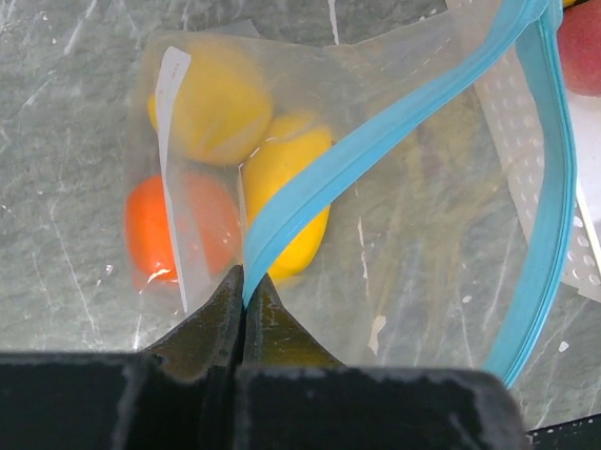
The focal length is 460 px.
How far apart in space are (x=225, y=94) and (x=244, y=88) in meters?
0.016

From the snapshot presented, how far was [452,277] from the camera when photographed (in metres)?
0.383

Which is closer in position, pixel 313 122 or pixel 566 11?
pixel 313 122

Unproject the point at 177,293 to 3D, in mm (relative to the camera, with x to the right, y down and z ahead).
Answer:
(-93, 52, 336)

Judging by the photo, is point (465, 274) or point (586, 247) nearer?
point (586, 247)

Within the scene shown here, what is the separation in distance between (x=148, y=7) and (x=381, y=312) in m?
0.289

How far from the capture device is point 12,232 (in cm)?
30.7

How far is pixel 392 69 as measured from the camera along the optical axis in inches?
13.70

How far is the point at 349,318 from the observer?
0.369 m

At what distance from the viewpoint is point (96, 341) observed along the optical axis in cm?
32.9

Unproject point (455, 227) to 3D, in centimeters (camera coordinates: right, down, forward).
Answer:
(12.5, 0.2, 37.9)

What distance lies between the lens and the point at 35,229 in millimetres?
310

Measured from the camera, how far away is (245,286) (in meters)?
0.122

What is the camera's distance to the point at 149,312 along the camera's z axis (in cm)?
33.4

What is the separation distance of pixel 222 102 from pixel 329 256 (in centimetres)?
14.2

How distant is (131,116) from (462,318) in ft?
1.013

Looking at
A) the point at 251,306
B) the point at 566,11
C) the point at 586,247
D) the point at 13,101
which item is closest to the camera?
the point at 251,306
